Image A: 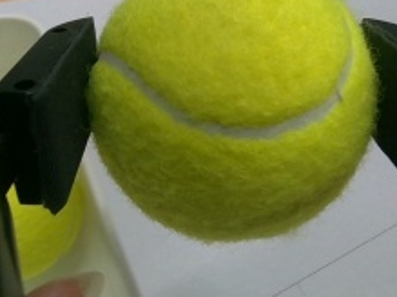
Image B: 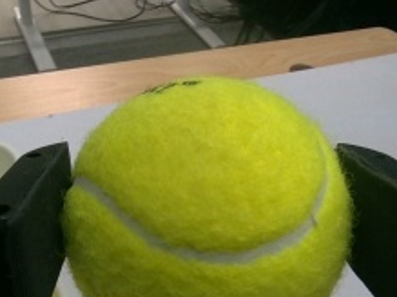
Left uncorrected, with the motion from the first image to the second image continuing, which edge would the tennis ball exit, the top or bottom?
bottom
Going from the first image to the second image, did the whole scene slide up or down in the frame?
down
